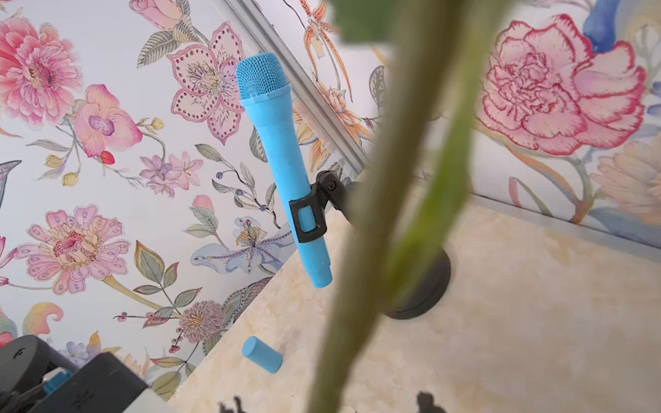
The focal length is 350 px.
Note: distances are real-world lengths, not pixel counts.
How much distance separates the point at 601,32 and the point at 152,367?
31.74 inches

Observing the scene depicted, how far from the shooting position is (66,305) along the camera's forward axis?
1.970ft

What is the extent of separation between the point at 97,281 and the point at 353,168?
51.8 cm

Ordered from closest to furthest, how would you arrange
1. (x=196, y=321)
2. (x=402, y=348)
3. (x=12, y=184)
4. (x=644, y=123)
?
(x=644, y=123) → (x=402, y=348) → (x=12, y=184) → (x=196, y=321)

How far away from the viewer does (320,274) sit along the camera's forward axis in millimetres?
386

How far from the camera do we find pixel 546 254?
1.214 feet

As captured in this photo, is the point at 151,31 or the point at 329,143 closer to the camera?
the point at 151,31

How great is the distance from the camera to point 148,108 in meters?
0.597

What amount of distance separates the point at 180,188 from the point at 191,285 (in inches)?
7.11

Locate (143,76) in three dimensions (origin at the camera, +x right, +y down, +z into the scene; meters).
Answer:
(-0.303, -0.194, 0.586)

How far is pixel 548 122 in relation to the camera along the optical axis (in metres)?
0.324

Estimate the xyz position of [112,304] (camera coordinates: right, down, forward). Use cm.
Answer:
(-39.7, 16.8, 63.0)

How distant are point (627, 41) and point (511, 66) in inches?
3.53

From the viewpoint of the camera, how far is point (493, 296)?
37.8 cm

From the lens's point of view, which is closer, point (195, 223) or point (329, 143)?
point (195, 223)

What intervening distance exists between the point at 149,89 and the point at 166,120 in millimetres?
49

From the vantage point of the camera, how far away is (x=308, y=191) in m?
0.364

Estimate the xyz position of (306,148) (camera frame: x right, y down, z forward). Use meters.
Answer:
(-0.047, -0.105, 0.705)

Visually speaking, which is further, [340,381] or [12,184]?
[12,184]

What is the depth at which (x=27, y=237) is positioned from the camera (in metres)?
0.561

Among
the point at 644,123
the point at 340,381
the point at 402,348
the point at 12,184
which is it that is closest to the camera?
the point at 340,381

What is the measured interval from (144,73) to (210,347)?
499mm

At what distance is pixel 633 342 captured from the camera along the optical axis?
277 mm
